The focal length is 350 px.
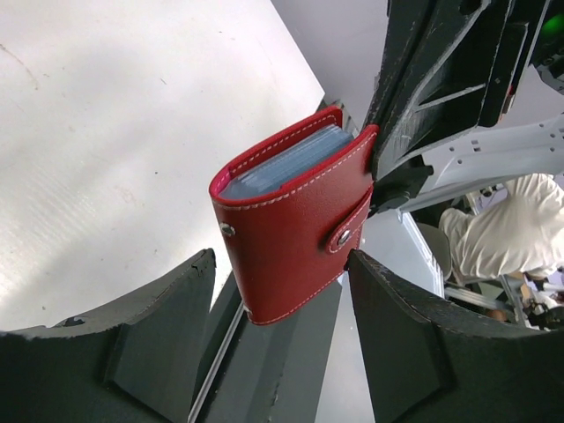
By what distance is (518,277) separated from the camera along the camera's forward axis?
252.6 cm

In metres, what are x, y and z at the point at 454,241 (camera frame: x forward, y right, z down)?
(1.808, 0.895, 0.125)

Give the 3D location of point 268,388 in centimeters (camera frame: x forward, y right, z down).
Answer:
(31.2, -1.4, 15.5)

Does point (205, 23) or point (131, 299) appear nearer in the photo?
point (131, 299)

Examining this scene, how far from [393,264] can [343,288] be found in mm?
236

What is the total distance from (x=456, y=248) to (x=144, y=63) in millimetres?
1840

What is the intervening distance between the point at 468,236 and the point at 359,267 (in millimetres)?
1868

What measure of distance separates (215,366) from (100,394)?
0.787 ft

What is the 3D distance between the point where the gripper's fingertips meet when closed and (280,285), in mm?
15

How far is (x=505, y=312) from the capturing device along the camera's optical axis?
279.0 cm

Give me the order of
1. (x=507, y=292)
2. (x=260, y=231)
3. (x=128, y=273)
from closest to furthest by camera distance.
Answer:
(x=260, y=231), (x=128, y=273), (x=507, y=292)

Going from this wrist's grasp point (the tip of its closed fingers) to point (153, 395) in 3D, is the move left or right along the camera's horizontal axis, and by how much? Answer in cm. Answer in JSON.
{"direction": "left", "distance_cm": 2.9}

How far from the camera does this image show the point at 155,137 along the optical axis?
0.988ft

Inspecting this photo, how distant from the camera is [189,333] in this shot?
109mm

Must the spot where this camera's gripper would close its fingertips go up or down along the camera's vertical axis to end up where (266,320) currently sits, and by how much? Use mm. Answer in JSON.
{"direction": "down", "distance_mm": 36}

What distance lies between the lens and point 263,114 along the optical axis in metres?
0.458

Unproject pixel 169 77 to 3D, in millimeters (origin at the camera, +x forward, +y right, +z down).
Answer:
(337, -112, -137)

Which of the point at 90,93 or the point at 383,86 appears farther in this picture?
the point at 90,93

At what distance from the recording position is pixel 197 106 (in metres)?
0.358

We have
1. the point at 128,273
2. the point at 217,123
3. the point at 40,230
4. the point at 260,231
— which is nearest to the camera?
the point at 260,231

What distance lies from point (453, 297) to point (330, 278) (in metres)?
3.190

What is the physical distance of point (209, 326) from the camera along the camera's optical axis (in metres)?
0.289

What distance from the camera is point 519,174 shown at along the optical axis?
0.435m

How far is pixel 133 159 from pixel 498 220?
180.3cm

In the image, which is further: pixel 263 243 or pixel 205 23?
pixel 205 23

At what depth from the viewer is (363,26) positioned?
0.634 meters

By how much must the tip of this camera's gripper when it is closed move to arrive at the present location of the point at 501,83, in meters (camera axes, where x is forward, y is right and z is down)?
(0.021, 0.110, -0.084)
